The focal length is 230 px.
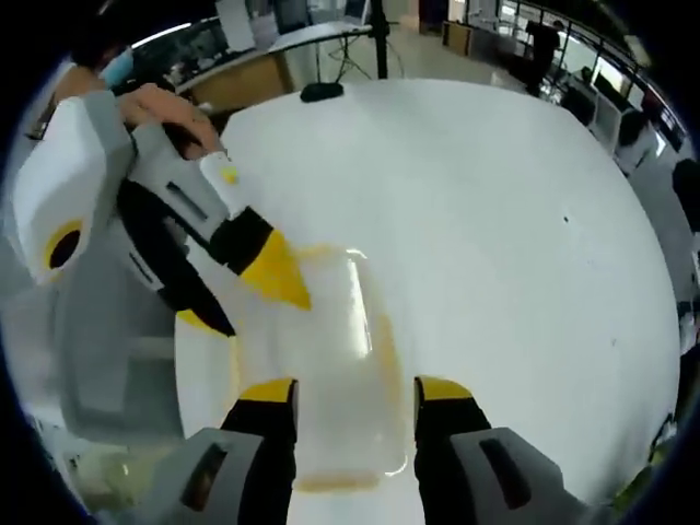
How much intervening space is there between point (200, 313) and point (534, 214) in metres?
0.404

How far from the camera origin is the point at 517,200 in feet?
0.872

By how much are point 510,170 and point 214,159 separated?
15.81 inches

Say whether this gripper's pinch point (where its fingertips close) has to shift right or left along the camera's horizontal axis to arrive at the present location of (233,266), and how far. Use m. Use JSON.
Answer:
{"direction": "left", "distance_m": 0.061}

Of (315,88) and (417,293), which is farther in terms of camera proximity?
(315,88)

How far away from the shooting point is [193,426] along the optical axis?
0.182 metres

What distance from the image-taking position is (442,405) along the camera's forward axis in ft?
0.243

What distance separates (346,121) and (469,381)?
43.8 cm

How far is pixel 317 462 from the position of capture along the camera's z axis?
0.546 ft

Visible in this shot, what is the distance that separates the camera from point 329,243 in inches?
10.24

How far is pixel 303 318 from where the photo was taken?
0.228 m

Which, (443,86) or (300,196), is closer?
(300,196)

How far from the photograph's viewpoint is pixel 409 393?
0.623 ft

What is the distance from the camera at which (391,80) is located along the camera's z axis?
1.479 ft

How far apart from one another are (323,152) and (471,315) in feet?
1.008

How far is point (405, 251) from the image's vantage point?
9.77 inches

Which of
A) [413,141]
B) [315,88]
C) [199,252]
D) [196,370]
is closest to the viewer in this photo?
[196,370]

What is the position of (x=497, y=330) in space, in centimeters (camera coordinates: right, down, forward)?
(15.2, 6.6, 20.3)

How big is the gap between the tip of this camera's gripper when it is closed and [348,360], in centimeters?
8.8

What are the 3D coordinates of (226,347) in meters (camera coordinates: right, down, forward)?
(-0.140, 0.088, 0.221)

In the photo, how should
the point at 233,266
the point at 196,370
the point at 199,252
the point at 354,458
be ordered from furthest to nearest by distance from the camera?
1. the point at 199,252
2. the point at 196,370
3. the point at 354,458
4. the point at 233,266

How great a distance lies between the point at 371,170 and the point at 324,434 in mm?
326

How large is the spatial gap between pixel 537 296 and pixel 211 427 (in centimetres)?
41.2

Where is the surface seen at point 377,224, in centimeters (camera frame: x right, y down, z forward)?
(3.0, -5.0, 26.4)

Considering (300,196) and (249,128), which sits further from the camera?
(249,128)

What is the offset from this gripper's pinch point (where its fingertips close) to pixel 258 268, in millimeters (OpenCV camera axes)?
(-50, -55, -37)

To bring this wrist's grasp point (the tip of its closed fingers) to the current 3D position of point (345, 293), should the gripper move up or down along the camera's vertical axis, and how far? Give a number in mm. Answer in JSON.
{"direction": "up", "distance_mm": 29}
